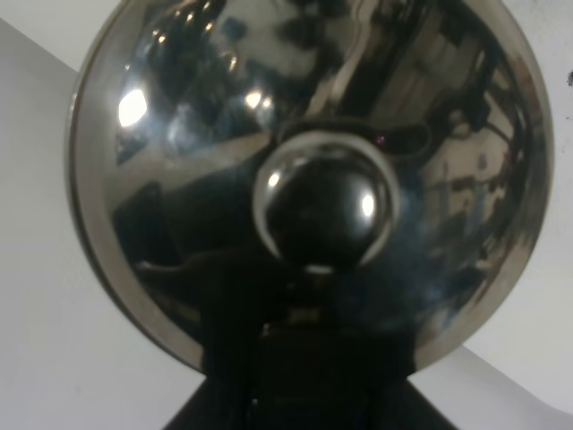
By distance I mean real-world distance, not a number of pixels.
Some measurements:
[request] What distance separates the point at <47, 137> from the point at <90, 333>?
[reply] Roughly 6.3 in.
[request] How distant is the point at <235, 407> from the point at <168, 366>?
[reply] Roughly 14.8 in.
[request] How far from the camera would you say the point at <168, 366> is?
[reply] Roughly 17.5 in.
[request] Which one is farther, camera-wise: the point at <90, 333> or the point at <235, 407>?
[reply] The point at <90, 333>.
